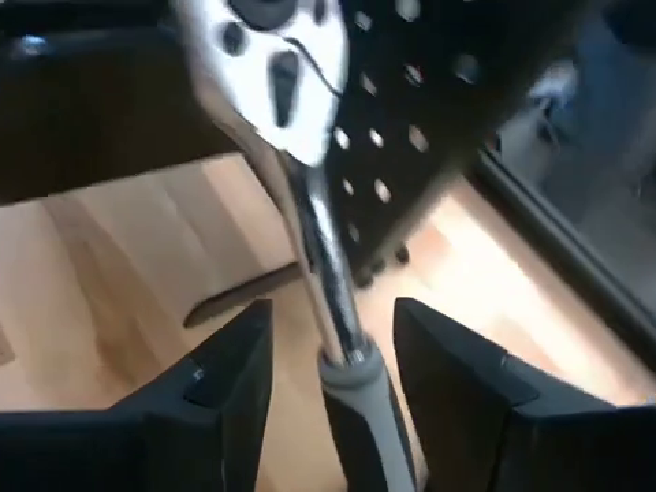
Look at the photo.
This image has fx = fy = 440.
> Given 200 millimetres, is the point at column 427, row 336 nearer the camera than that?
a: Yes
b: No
a
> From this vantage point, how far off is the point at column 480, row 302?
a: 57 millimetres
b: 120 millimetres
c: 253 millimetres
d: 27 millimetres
c
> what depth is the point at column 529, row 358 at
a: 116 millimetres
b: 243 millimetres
b
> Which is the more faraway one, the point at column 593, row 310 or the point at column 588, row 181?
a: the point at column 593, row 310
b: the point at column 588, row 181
b
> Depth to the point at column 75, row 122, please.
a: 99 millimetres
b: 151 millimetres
a
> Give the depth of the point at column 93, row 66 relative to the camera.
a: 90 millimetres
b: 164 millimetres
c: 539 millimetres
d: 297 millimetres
a
